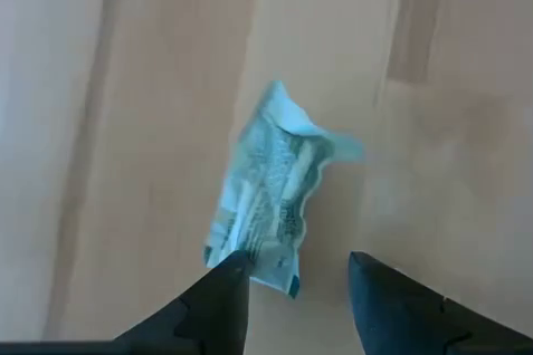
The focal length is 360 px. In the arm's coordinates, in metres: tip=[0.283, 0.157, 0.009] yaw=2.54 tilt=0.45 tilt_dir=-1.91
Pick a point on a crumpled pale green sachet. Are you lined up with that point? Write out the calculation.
Crumpled pale green sachet: at (273, 209)
Spot straight below the gripper: (300, 267)
Offset right in the image: about -0.009 m
Offset up in the image: about 0.018 m
Image right, in the arm's axes = (cos(yaw), sin(yaw)) = (cos(2.54), sin(2.54)) = (-0.824, 0.566)
Image up, in the arm's axes = (-sin(yaw), cos(yaw)) = (-0.566, -0.824)
Move = offset right * image right + offset up * image up = -0.009 * (-0.824, 0.566) + 0.018 * (-0.566, -0.824) = (-0.003, -0.020) m
New position = tip + move = (0.283, 0.157) + (-0.003, -0.020) = (0.280, 0.137) m
Length of the move = sqrt((-0.003)^2 + (-0.020)^2) = 0.02022 m
Lined up (within 0.02 m)? 0.02022 >= 0.02, so no
